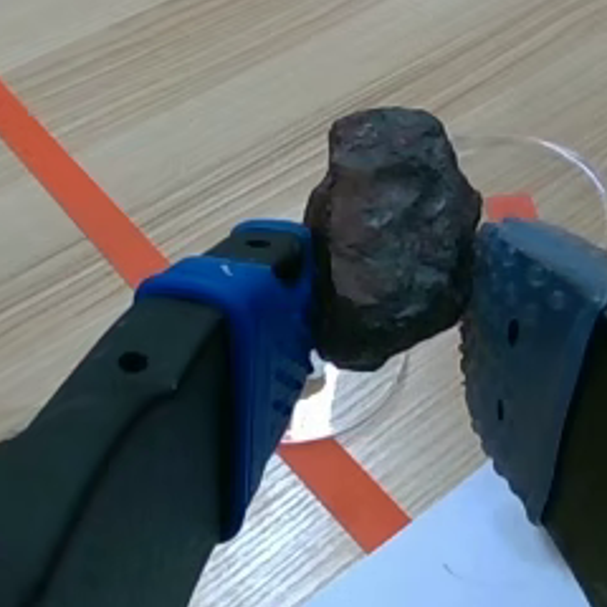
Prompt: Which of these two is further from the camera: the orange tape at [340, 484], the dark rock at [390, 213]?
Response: orange tape

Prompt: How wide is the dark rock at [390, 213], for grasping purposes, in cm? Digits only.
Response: 2.3

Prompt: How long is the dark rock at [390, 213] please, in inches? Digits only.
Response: 1.4

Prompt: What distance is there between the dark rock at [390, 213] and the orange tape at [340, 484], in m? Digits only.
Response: 0.225

